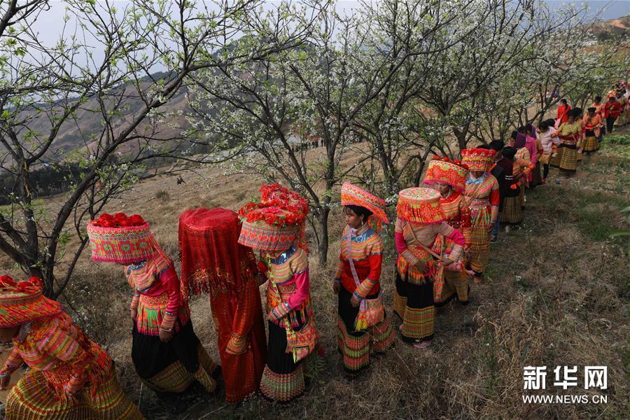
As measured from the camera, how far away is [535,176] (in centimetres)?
889

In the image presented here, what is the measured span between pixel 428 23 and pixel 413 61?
2.62 ft

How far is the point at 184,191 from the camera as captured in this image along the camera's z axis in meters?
19.6

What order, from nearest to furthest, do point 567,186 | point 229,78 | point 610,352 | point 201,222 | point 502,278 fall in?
1. point 201,222
2. point 610,352
3. point 229,78
4. point 502,278
5. point 567,186

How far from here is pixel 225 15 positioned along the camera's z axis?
3.50m

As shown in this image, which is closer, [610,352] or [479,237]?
[610,352]

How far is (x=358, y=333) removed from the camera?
373cm

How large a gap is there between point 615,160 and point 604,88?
4.28 metres

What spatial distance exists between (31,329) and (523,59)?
7.35 meters

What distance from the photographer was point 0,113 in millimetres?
3232

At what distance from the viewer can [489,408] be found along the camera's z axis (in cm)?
314

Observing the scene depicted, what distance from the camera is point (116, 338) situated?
529 cm

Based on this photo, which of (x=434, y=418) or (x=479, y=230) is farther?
(x=479, y=230)

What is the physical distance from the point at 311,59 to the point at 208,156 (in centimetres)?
241

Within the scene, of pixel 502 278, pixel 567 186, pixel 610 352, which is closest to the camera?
pixel 610 352

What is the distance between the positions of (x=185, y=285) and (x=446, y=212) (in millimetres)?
3313

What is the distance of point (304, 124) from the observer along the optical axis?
611 cm

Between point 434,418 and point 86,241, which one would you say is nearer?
point 434,418

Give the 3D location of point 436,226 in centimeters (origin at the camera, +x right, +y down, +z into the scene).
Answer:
(133, 18, 390)

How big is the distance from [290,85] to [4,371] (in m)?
4.84

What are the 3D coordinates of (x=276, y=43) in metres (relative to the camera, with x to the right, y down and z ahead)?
(-0.48, -2.04, 4.37)

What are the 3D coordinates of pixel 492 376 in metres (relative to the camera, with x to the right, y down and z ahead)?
(1.60, 1.50, 3.22)

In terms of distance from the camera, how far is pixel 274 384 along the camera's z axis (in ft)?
11.3
